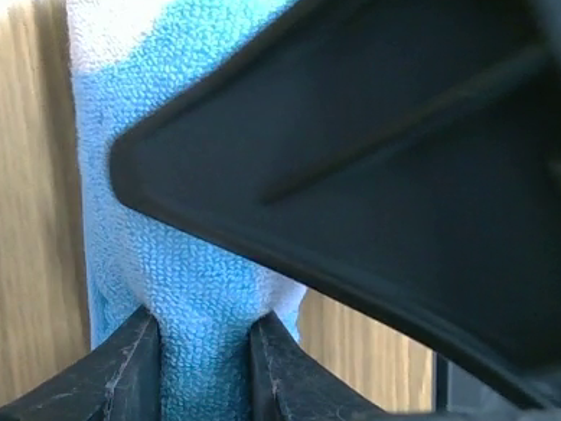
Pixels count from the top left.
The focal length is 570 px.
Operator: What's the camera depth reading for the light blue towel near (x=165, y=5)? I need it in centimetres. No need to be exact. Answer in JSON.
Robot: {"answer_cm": 11}
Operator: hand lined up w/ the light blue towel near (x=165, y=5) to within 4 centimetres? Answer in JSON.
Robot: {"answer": false}
